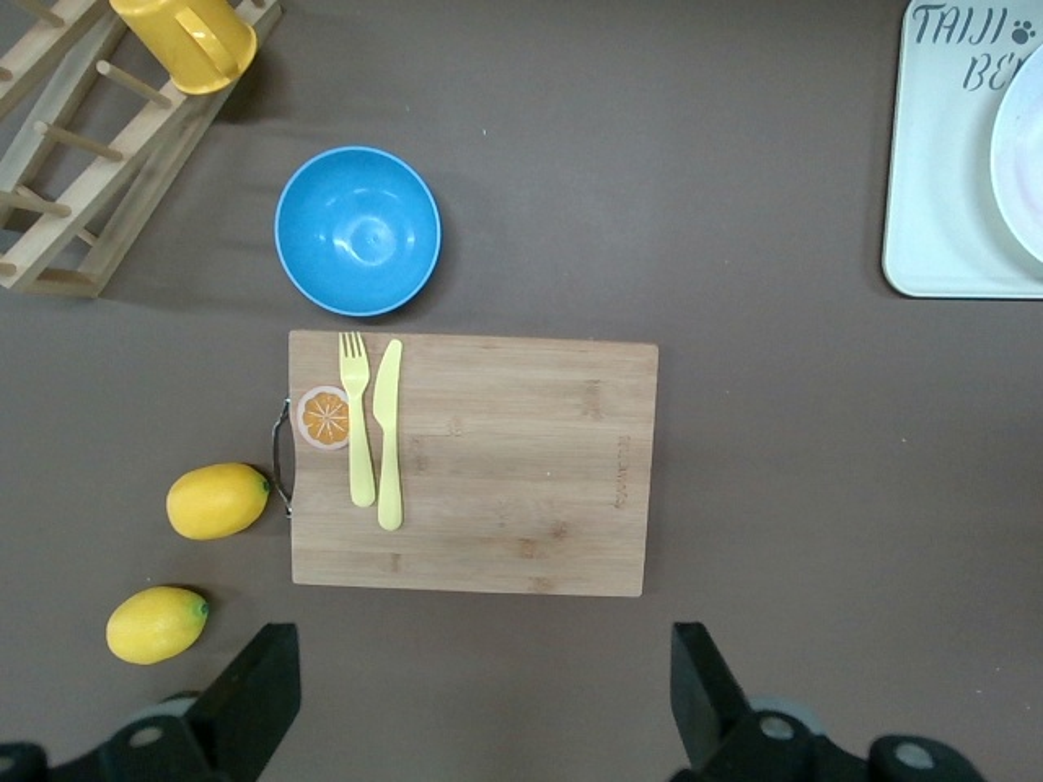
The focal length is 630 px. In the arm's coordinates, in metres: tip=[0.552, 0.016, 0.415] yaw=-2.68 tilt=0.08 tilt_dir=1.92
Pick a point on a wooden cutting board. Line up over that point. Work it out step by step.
Wooden cutting board: at (527, 432)
Where the gripper would land: (519, 393)
Offset right in the image ≈ 0.007 m
Offset up in the image ≈ -0.035 m
Image right, in the arm's axes = (cos(yaw), sin(yaw)) = (cos(-2.68), sin(-2.68)) = (-0.895, -0.445)
Image up, in the arm's axes = (-sin(yaw), cos(yaw)) = (0.445, -0.895)
Move = offset right × image right + offset up × image up = 0.007 × (-0.895, -0.445) + (-0.035) × (0.445, -0.895) = (-0.022, 0.028) m
New position = tip + move = (0.552, 0.016) + (-0.022, 0.028) = (0.530, 0.044) m
Distance to move = √((-0.022)² + 0.028²) = 0.036 m
Lined up before the move (within 0.02 m)? 0.036 ≥ 0.02, so no
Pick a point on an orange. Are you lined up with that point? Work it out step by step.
Orange: at (323, 406)
Where the gripper would land: (519, 393)
Offset right in the image ≈ -0.174 m
Offset up in the image ≈ -0.007 m
Image right, in the arm's axes = (cos(yaw), sin(yaw)) = (cos(-2.68), sin(-2.68)) = (-0.895, -0.445)
Image up, in the arm's axes = (-sin(yaw), cos(yaw)) = (0.445, -0.895)
Move = offset right × image right + offset up × image up = -0.174 × (-0.895, -0.445) + (-0.007) × (0.445, -0.895) = (0.153, 0.084) m
New position = tip + move = (0.552, 0.016) + (0.153, 0.084) = (0.705, 0.100) m
Distance to move = √(0.153² + 0.084²) = 0.175 m
Lined up (within 0.02 m)? 0.175 ≥ 0.02, so no
